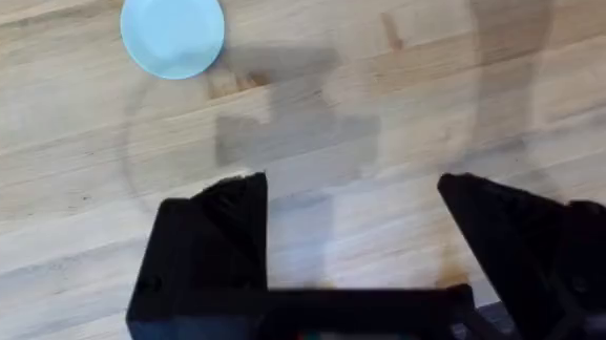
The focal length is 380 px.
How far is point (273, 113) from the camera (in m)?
0.46
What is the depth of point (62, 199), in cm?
45.8
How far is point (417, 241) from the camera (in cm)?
49.5
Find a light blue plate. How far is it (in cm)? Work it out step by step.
Location: (172, 23)
Edge pixels: (120, 26), (224, 26)
Apparent size = 224 - 120 = 104 px
Actual size ≈ 11.5 cm
Depth = focal length * actual size / apparent size = 380 * 11.5 / 104 = 42.0 cm
